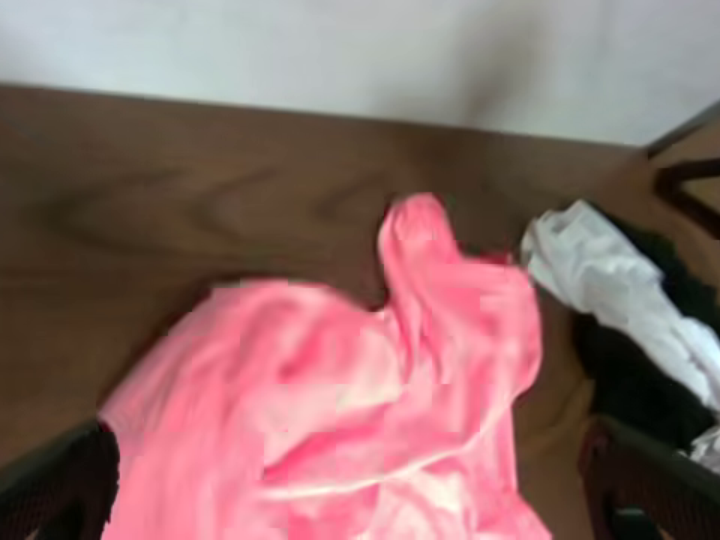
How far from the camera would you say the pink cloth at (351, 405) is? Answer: About 35.0 cm
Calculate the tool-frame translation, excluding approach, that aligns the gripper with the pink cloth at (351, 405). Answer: 0.8 cm to the right, then 16.9 cm down
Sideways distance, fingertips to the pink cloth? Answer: 0.8 cm to the right
